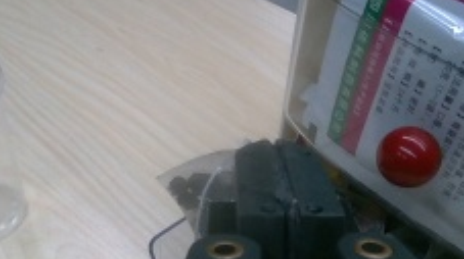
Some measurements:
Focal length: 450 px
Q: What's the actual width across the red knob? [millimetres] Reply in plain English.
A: About 17 mm.
